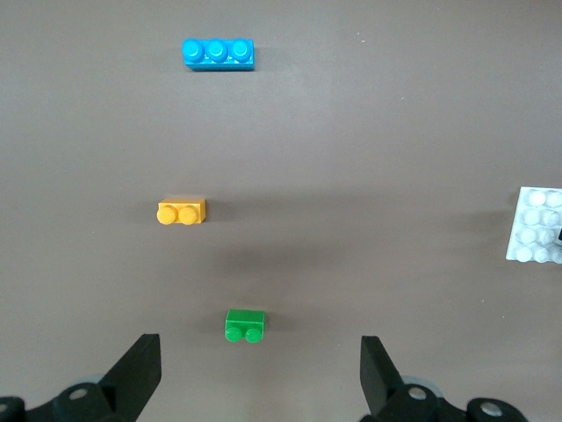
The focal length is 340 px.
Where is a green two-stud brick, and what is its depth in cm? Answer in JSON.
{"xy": [245, 325], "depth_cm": 55.7}
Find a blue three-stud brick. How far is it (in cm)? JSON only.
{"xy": [218, 53], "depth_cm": 45.1}
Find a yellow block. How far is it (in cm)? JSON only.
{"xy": [182, 212], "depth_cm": 49.5}
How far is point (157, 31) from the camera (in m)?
0.483
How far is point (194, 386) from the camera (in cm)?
62.6
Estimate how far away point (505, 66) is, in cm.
51.1
